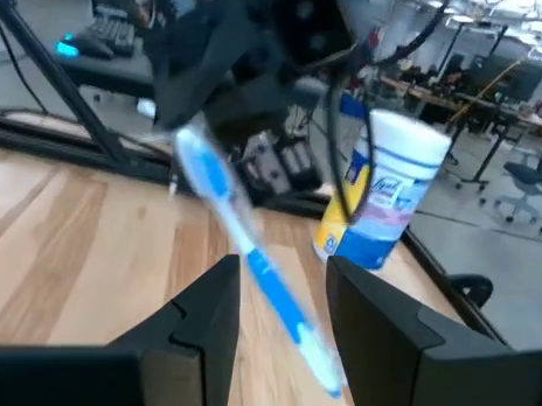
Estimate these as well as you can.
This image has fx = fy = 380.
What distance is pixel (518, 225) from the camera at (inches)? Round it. 160
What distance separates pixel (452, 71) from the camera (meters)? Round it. 4.94
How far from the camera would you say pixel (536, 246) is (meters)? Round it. 3.68
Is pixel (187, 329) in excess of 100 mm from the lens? no
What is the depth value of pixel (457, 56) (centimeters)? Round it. 500
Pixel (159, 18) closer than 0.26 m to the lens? yes
